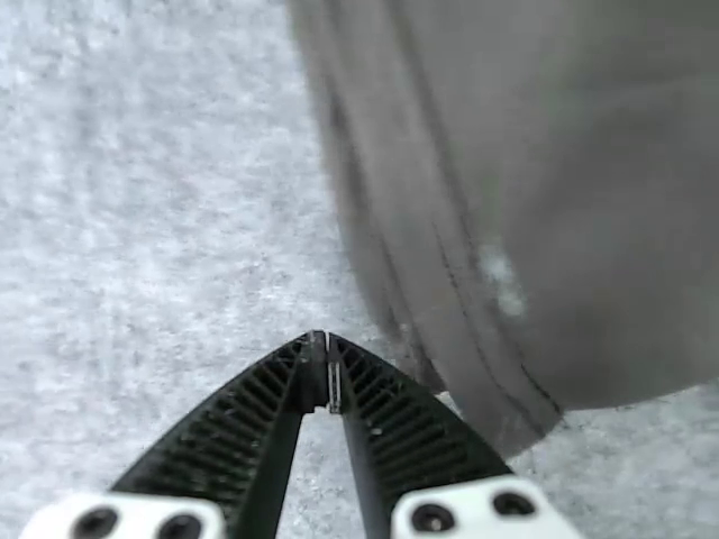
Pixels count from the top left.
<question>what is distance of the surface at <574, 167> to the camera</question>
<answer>0.122 meters.</answer>
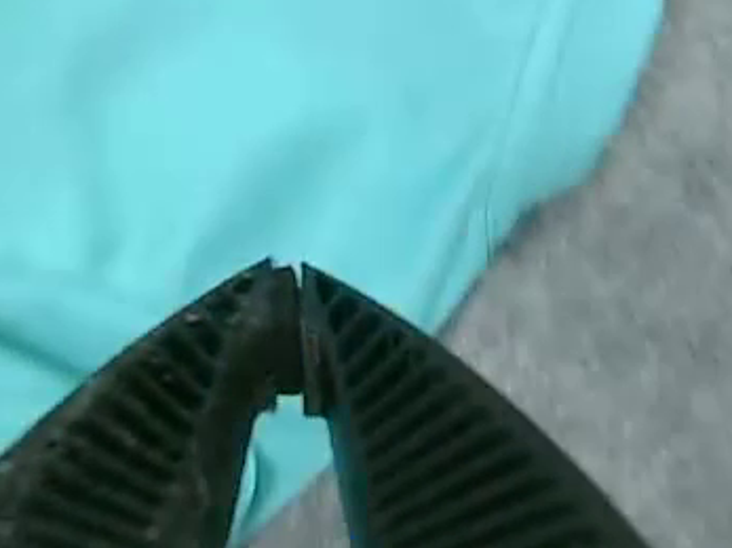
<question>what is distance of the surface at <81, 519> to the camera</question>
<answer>0.090 meters.</answer>
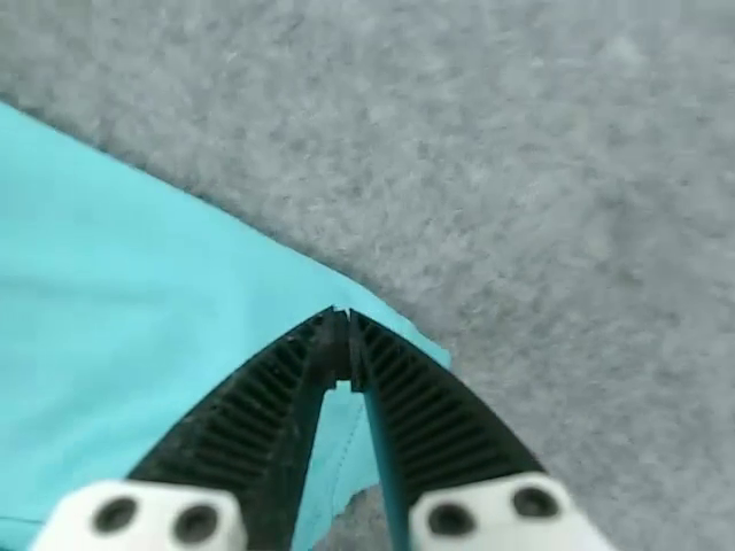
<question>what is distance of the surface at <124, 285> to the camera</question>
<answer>0.184 meters.</answer>
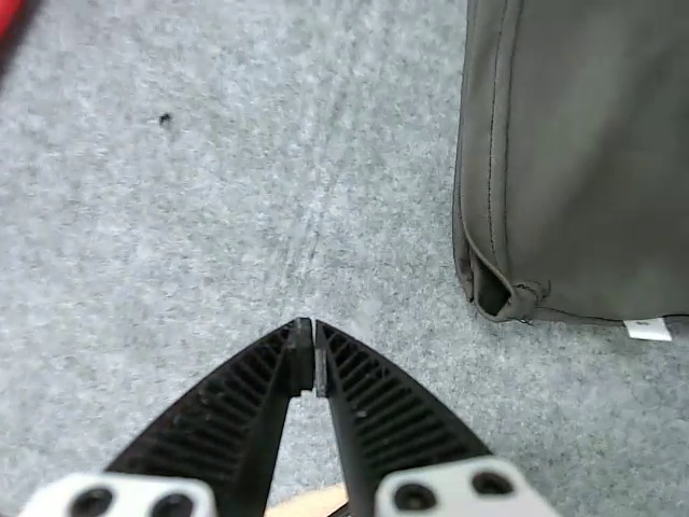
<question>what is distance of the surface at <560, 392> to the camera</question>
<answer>0.219 meters.</answer>
